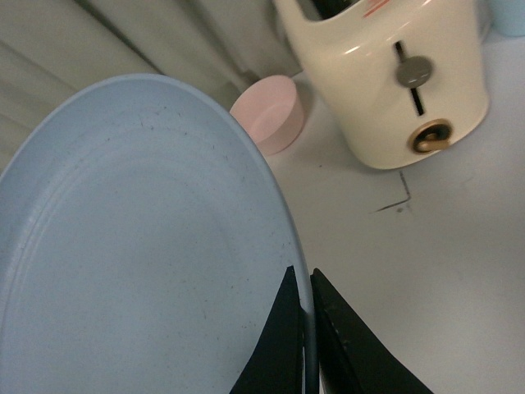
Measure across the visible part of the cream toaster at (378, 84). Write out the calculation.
Actual size ≈ 14.5 cm
Edge pixels: (312, 84), (484, 84)
Apparent size = 484 − 312 = 172 px
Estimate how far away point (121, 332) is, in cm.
14.6
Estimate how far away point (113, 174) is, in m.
0.168
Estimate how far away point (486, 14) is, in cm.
35.3
